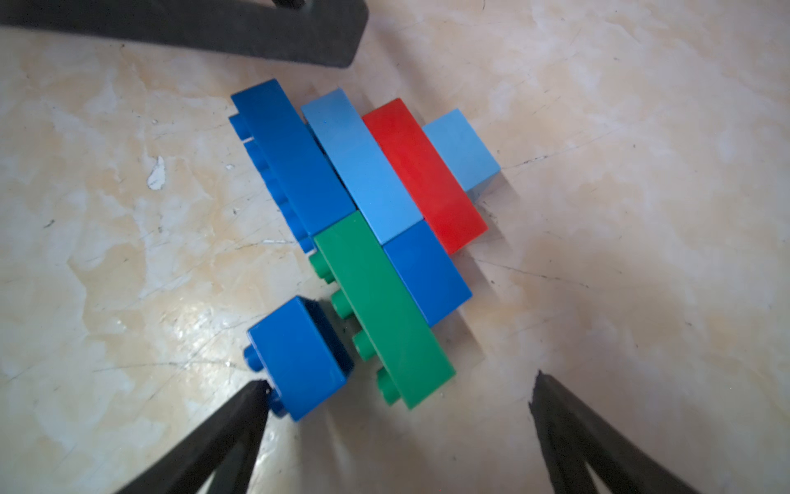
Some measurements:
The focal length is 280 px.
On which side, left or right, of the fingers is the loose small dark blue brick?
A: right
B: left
B
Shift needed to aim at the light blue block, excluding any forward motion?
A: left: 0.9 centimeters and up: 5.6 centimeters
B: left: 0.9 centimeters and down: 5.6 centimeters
A
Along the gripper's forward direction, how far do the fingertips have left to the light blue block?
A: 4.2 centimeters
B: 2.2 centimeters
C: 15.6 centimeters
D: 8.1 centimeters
A
